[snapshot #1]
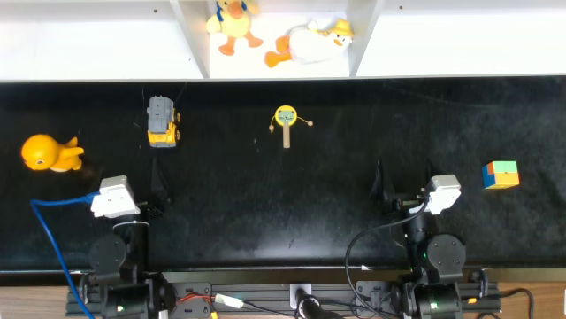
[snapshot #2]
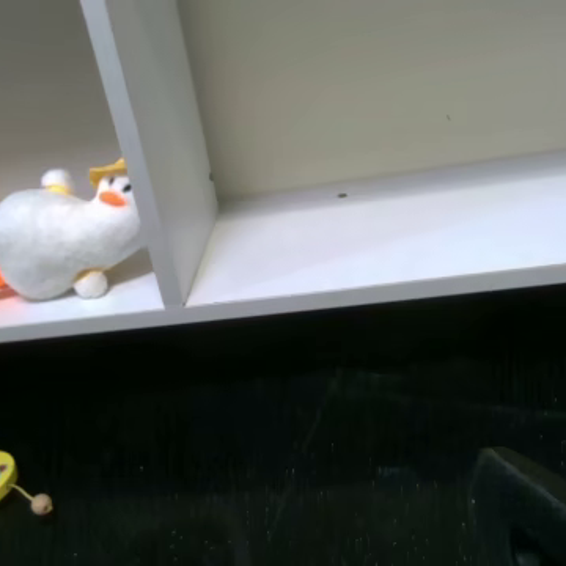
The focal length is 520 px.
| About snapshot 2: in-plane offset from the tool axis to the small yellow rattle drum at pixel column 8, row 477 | left 6.0 inches / down 7.6 inches |
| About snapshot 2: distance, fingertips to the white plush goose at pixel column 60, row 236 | 10.7 inches |
